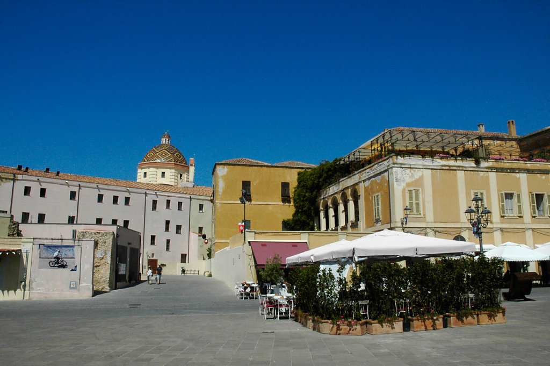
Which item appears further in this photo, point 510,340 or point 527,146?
point 527,146

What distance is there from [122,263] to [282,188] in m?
17.2

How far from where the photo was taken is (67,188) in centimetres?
4738

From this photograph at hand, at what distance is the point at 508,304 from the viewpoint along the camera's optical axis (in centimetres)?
1563

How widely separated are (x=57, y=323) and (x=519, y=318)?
12869 millimetres

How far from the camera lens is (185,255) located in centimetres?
5412

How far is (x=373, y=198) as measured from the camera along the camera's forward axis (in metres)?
28.5

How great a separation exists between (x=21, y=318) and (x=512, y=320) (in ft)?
48.1

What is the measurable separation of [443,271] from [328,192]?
25108 millimetres

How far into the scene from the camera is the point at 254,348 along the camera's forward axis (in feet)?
28.2

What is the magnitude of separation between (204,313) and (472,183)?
19656 millimetres

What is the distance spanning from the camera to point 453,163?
27703 mm

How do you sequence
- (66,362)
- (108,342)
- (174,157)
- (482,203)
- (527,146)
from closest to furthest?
1. (66,362)
2. (108,342)
3. (482,203)
4. (527,146)
5. (174,157)

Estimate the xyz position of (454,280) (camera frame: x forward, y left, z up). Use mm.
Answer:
(10656, -4342, -2349)

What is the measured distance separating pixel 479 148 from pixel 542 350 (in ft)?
79.3

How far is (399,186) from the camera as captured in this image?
26.4m

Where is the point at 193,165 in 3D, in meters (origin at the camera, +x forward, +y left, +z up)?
(74.44, 13.83, 2.99)

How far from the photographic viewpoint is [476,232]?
18.7 metres

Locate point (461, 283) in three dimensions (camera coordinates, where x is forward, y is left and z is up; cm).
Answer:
(1073, -453, -244)

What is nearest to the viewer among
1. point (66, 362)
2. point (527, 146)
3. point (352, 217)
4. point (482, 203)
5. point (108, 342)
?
point (66, 362)

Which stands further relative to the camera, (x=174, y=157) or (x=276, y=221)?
(x=174, y=157)

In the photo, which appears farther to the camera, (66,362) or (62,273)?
(62,273)

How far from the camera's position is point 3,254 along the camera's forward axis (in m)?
22.2
